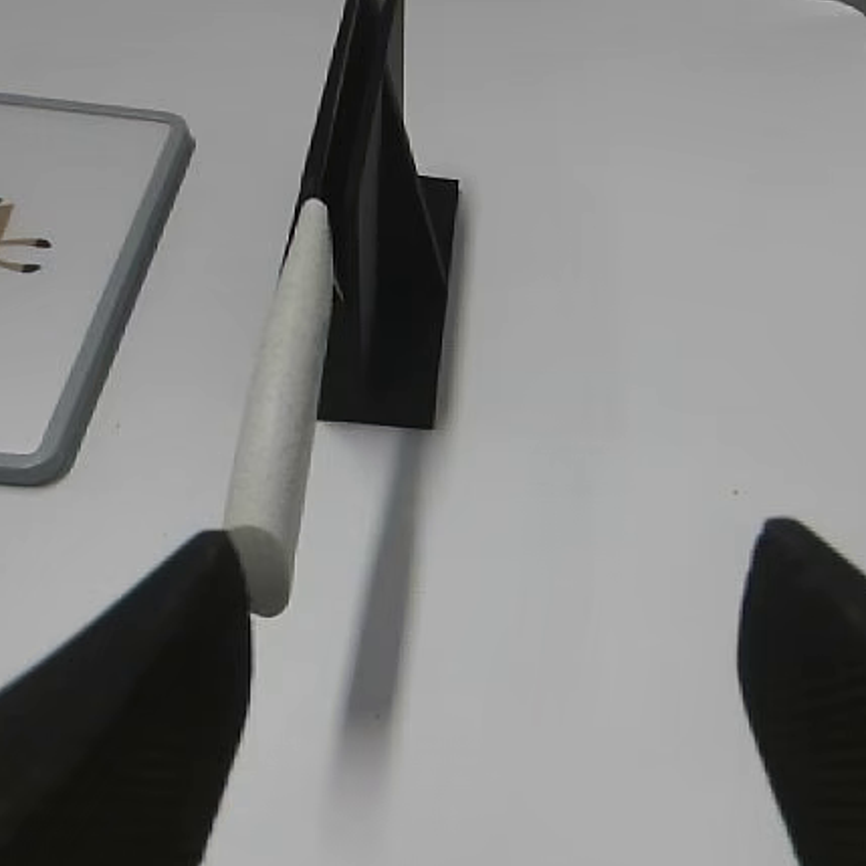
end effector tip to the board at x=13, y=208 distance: 0.426 m
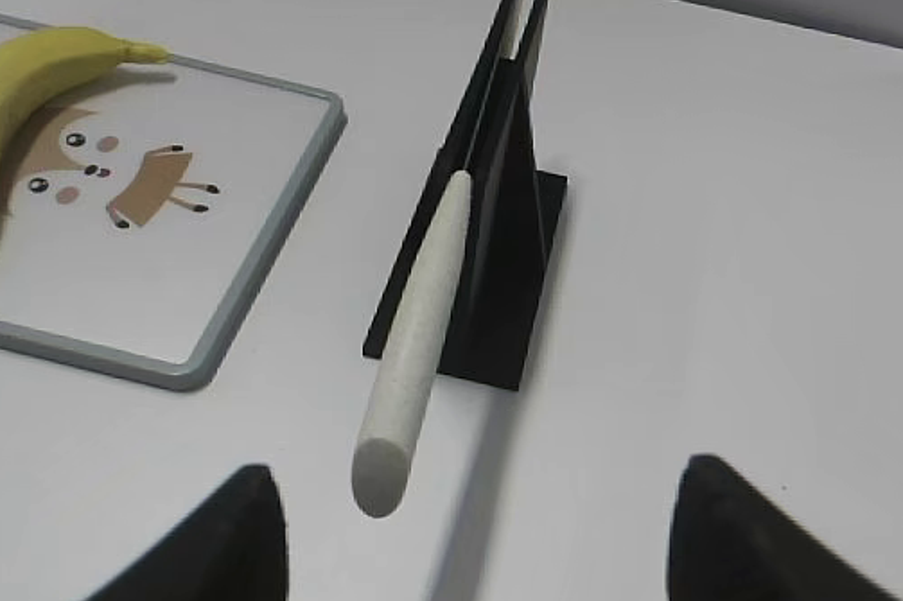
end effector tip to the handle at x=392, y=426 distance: 0.155 m
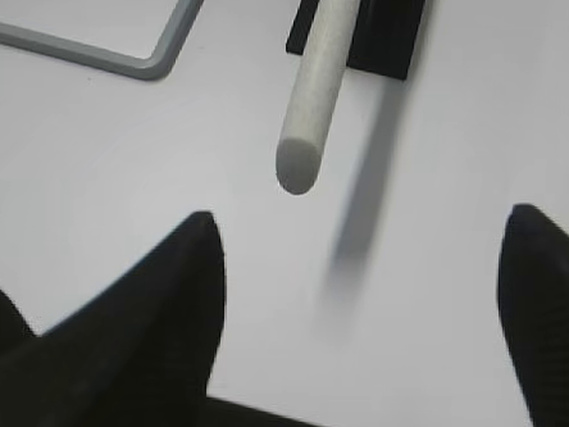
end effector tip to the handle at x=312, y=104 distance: 0.134 m
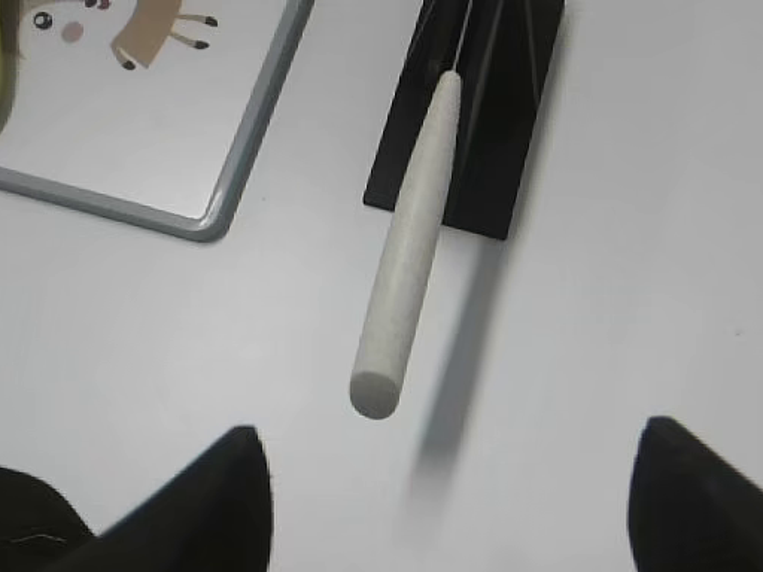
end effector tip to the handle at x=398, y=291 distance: 0.138 m
